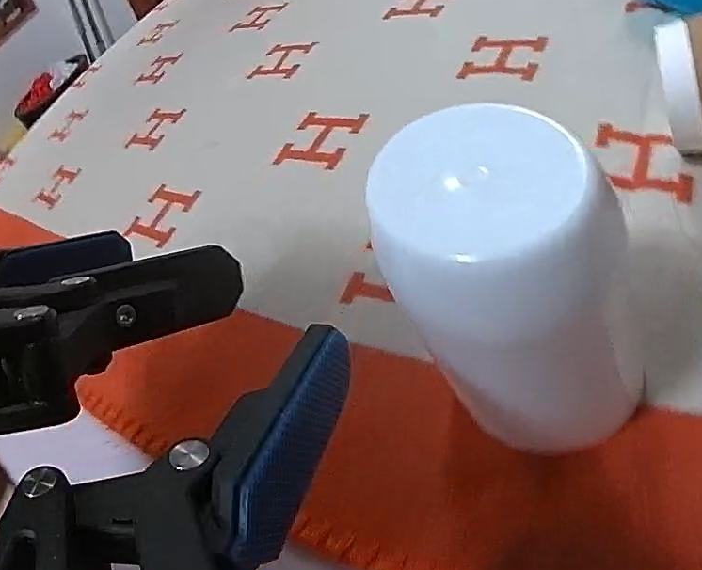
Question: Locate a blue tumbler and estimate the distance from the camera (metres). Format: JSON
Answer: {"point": null, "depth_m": null}

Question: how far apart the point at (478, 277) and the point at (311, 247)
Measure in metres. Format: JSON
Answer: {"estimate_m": 0.168}

